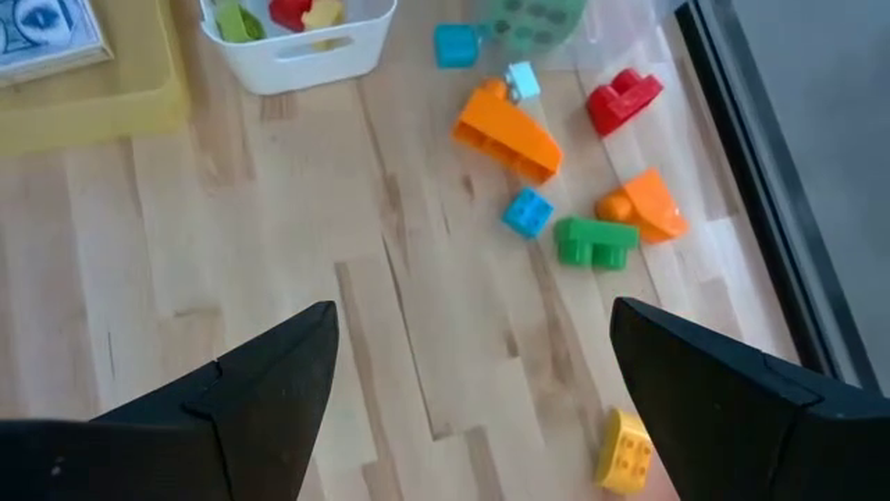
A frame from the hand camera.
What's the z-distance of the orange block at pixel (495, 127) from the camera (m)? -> 0.379m
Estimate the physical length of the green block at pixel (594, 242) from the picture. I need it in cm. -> 6.7cm
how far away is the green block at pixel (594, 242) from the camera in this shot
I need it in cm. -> 37.9cm
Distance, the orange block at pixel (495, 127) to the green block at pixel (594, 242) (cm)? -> 12.7cm
